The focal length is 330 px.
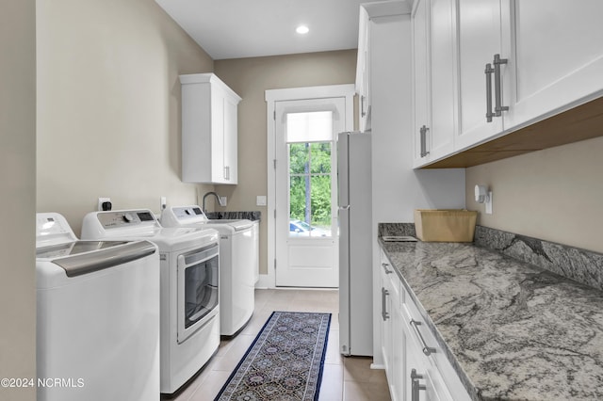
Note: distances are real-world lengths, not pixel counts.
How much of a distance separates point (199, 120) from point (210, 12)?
997mm

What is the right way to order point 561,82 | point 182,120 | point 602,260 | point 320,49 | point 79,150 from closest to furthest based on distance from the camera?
1. point 561,82
2. point 602,260
3. point 79,150
4. point 182,120
5. point 320,49

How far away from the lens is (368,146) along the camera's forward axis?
227 cm

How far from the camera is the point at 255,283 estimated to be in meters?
4.07

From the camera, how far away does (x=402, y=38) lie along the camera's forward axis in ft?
6.99

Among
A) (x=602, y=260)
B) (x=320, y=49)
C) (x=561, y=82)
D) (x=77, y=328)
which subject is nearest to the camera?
(x=561, y=82)

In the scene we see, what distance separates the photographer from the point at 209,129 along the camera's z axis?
330 centimetres

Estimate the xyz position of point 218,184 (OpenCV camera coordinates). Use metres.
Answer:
(-1.03, -0.19, 4.09)

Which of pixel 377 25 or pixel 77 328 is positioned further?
pixel 377 25

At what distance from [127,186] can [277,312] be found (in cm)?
177

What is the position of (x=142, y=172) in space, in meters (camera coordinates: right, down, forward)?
(-1.28, -0.22, 2.66)

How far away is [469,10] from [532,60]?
464 millimetres

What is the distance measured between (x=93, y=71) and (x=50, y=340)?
176 centimetres

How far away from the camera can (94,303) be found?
124cm

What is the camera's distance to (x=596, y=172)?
986 mm

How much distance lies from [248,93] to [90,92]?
2.21 m

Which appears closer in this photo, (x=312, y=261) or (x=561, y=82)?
(x=561, y=82)

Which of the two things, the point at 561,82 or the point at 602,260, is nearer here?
the point at 561,82

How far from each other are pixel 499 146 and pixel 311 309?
255 centimetres

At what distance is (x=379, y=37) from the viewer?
213 cm

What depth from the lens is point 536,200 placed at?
1.30 meters

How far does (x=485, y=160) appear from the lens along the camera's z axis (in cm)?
168

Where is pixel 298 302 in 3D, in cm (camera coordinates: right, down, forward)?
(-4, 110, 353)
